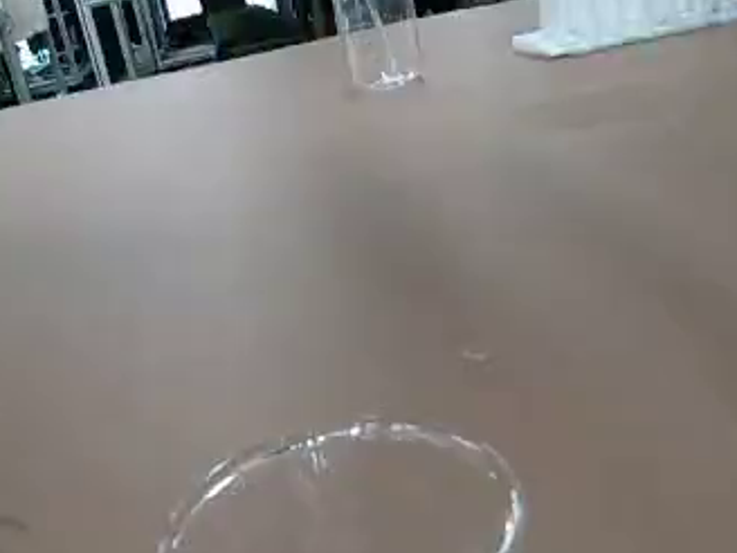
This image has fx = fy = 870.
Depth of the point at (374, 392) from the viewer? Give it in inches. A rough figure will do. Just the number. 12
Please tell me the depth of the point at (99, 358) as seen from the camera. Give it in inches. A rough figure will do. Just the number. 15
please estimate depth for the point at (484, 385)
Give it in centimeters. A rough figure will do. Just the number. 31
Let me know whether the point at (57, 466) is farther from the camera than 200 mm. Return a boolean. true
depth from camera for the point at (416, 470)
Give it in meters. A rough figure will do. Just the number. 0.25
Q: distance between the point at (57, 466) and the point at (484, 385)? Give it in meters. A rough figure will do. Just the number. 0.15
